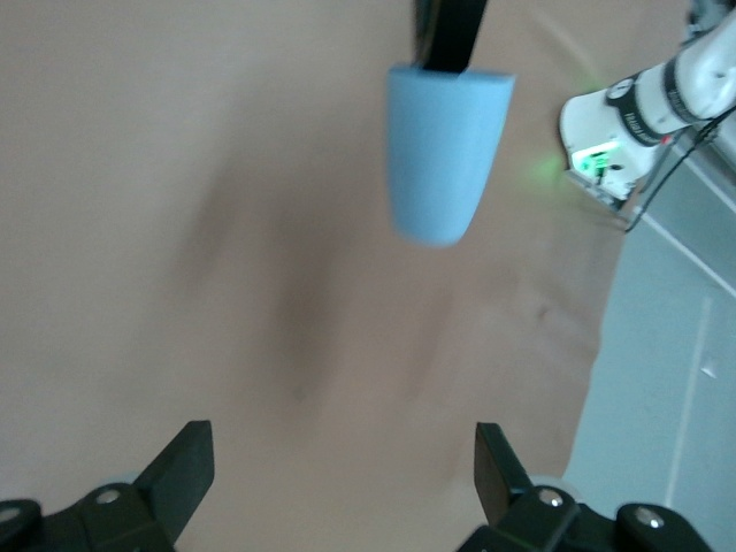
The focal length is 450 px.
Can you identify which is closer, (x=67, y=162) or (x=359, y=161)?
(x=67, y=162)

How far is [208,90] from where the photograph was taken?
565 millimetres

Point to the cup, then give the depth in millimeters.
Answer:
(443, 150), 257 millimeters

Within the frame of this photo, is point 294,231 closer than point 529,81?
Yes

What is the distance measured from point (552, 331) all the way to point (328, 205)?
46.8 cm

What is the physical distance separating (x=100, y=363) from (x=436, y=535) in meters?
0.519

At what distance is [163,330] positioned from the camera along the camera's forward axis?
51.8 centimetres

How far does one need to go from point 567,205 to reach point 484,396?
1.317 feet

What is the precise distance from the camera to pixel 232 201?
22.33 inches

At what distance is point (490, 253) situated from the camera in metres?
0.750

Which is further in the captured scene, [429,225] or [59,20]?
[59,20]

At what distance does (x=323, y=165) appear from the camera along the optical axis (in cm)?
62.7

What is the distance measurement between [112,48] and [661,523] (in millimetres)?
649

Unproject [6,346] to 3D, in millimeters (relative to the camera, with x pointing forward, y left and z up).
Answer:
(452, 374, -67)

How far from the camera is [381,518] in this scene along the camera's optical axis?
0.623 meters

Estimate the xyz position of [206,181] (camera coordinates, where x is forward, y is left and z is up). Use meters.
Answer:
(0.555, 0.206, 0.125)

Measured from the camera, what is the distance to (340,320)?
0.619 metres

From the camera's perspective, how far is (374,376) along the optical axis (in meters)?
0.635
